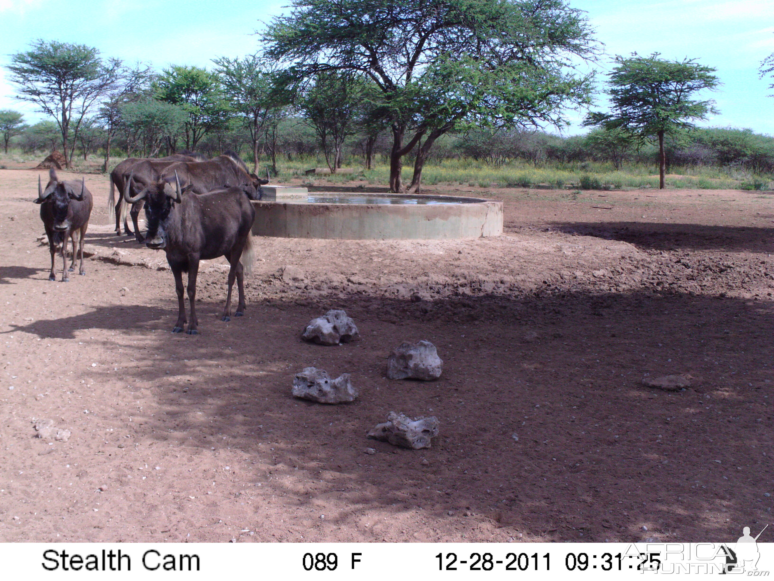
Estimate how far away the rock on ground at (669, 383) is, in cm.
487.1
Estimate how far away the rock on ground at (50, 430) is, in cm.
385.4
